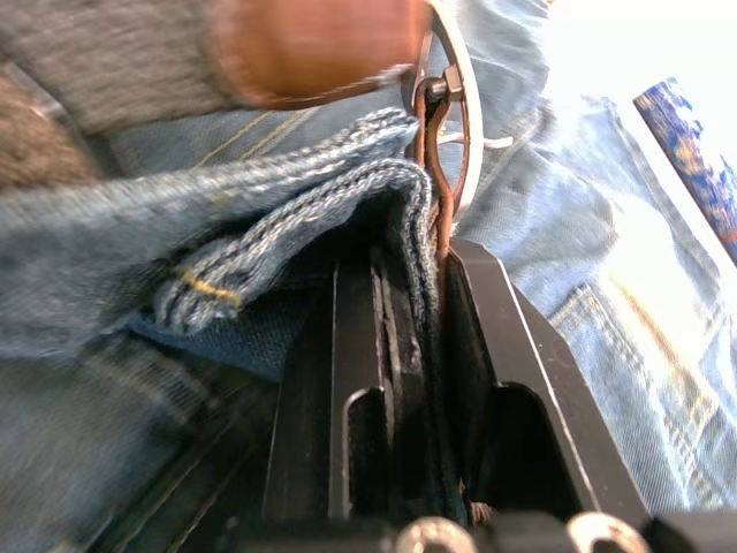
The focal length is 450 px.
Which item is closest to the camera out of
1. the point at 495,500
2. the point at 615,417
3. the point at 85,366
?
the point at 495,500

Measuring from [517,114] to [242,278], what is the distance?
0.184 meters

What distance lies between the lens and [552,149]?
0.708 ft

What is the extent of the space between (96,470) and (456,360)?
2.61 inches

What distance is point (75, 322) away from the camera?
0.064 meters

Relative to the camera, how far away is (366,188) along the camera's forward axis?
69mm

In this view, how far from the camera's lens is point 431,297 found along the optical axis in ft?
0.241

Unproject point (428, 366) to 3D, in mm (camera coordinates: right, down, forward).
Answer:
(9, 15, 70)

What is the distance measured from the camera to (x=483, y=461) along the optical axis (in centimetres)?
6.3

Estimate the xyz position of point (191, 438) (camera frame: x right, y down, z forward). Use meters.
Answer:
(-0.035, 0.033, 0.090)

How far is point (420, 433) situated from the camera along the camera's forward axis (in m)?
0.065

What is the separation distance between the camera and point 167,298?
64 millimetres

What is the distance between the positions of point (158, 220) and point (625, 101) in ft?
1.277

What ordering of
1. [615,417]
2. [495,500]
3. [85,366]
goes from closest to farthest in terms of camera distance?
[495,500] → [85,366] → [615,417]

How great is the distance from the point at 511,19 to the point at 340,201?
25.2 cm

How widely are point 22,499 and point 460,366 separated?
73mm

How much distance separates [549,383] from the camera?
0.192 ft

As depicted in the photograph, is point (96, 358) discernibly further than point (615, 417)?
No

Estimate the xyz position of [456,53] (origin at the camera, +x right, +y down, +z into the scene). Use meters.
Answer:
(0.016, -0.040, 0.082)

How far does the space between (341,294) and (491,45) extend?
218 millimetres

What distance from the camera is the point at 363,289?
0.069 meters

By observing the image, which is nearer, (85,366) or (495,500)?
(495,500)

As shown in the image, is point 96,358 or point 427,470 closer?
point 427,470
